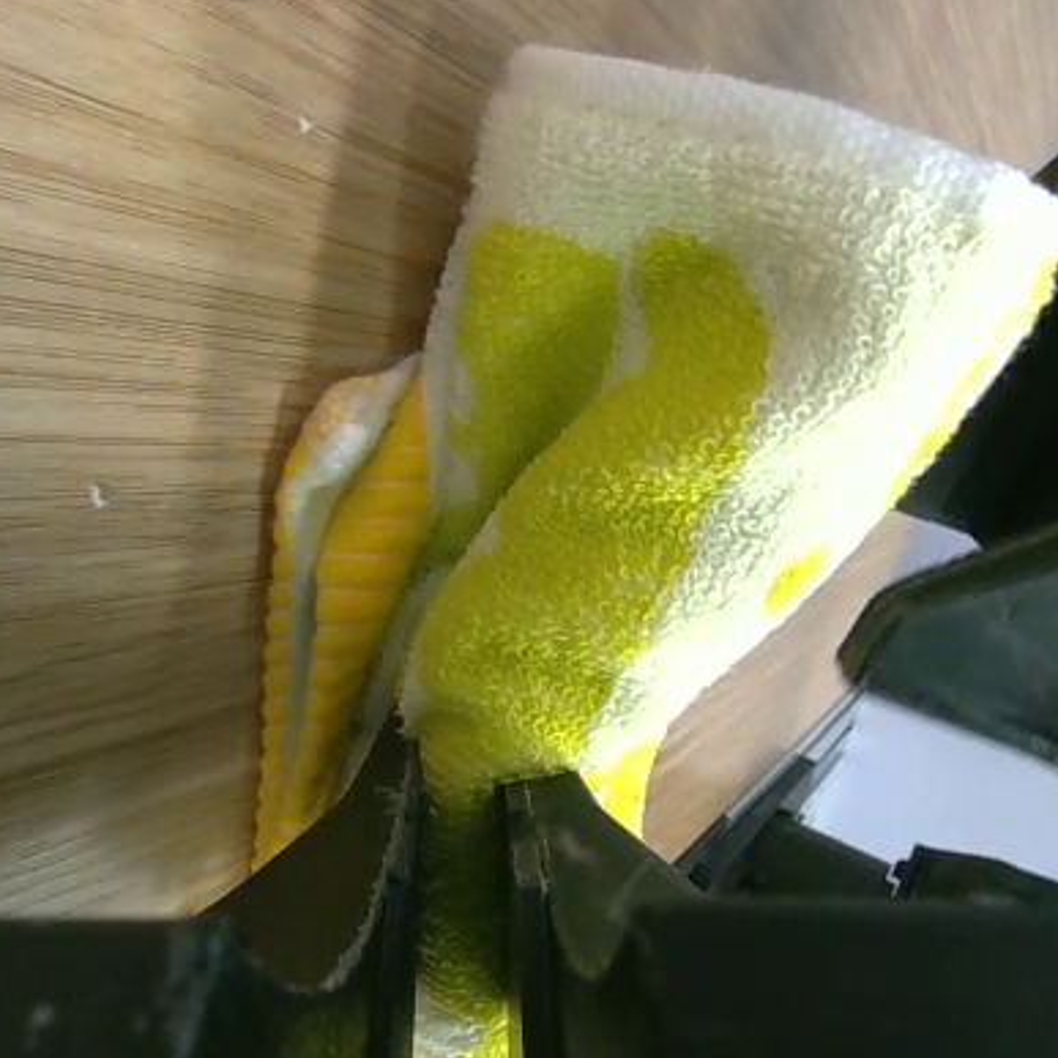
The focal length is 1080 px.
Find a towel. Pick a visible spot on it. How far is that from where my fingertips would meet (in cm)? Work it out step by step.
Where the fingertips would meet: pixel (470, 736), depth ≈ 14.9 cm
Towel: pixel (731, 299), depth ≈ 10.4 cm
Forward = object depth − fingertip depth = 10.4 − 14.9 = -4.5 cm
Right of the fingertips ≈ 2.6 cm
Down from the fingertips ≈ -4.8 cm
Distance = √(forward² + right² + down²) = √((-4.5)² + 2.6² + (-4.8)²) = 7.1 cm
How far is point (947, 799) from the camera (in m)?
0.773
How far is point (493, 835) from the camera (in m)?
0.121
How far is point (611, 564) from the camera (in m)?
0.112
